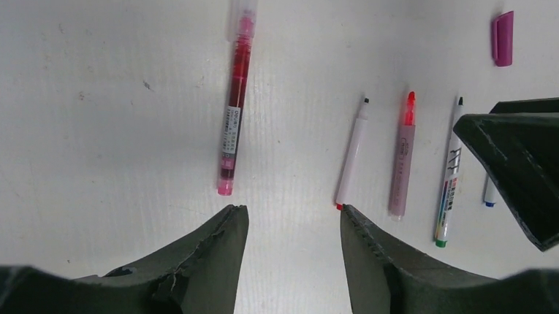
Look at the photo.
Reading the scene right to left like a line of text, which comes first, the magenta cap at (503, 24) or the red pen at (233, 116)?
the magenta cap

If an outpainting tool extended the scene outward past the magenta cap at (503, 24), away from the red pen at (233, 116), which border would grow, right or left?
right

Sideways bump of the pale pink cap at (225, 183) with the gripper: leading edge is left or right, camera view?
left

